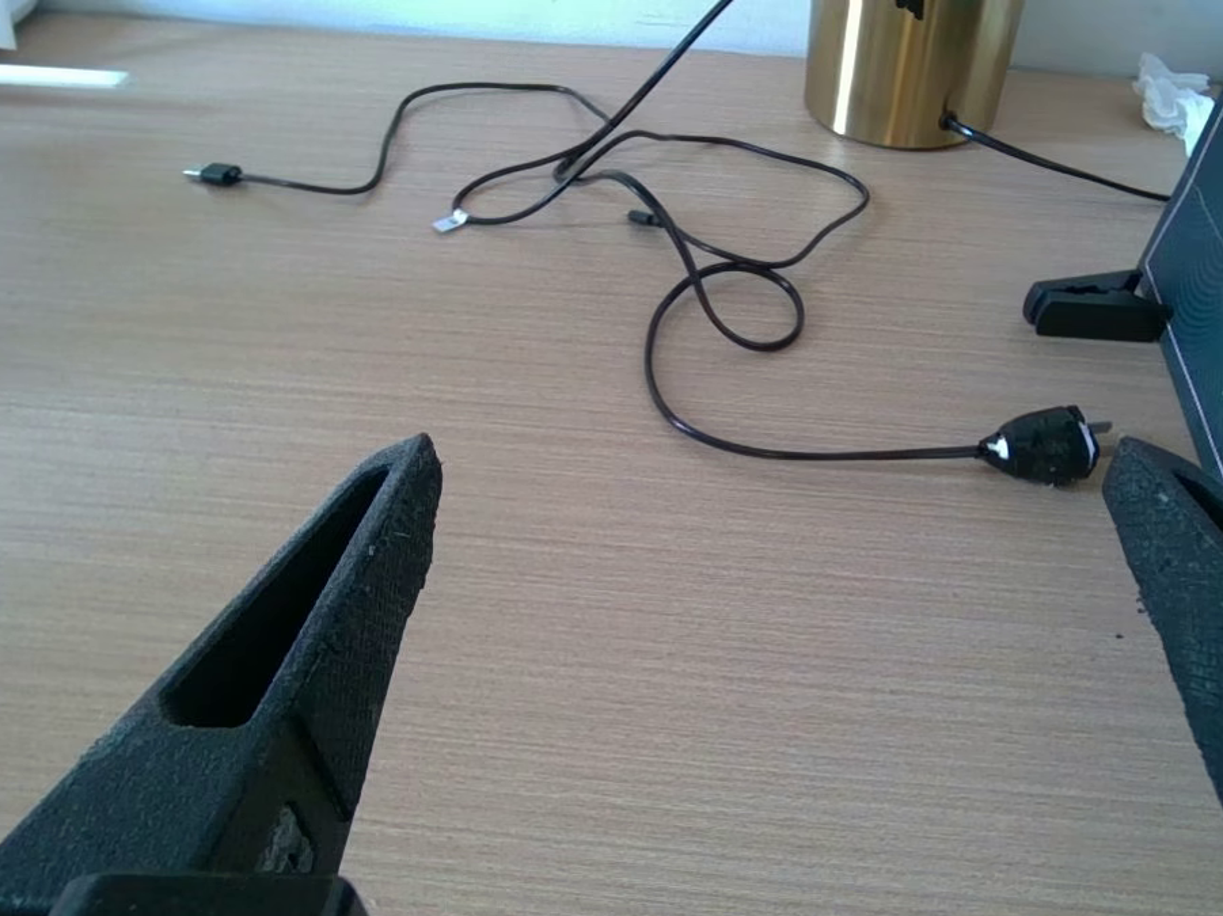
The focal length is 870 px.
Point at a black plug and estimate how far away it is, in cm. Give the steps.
Location: (1043, 449)
Edges: (1029, 479), (1054, 407)
Size in pixels = √((1054 - 1029)² + (479 - 407)²) = 76 px
Actual size ≈ 3.1 cm
Depth = focal length × actual size / size in pixels = 870 × 3.1 / 76 = 35.5 cm
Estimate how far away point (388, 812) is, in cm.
26.0
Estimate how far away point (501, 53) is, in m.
0.568
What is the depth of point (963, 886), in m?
0.249
